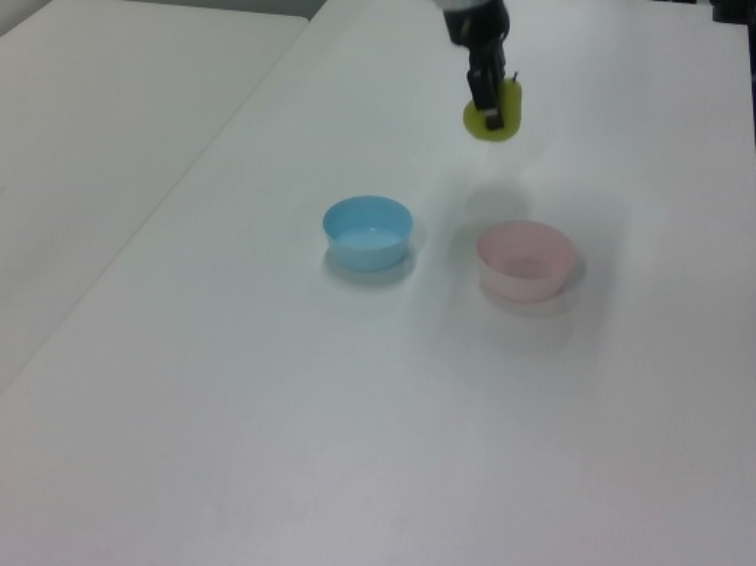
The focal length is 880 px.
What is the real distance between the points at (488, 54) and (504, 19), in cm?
4.6
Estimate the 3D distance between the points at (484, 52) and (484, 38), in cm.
1.9
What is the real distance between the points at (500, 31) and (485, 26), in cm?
2.3
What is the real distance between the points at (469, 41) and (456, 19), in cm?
3.2
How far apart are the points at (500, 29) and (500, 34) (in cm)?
0.5
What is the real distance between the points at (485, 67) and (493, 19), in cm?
6.1
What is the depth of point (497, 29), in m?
1.100
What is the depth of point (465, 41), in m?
1.109
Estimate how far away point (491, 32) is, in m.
1.098
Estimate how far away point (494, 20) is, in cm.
109.3
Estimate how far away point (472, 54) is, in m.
1.116
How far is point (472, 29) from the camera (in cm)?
109.5
